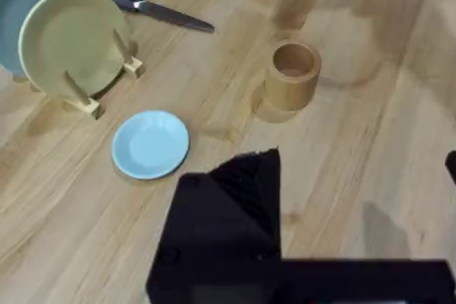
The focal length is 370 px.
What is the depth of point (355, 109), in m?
0.429
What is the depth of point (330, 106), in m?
0.428
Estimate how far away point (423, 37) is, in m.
0.483
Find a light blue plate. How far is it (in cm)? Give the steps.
Pixel: (151, 136)
Opposite edges: (112, 144), (188, 144)
Span in pixels = 188 − 112 = 76 px
Real span ≈ 7.8 cm
Depth = focal length × real span / span in pixels = 370 × 7.8 / 76 = 38.0 cm
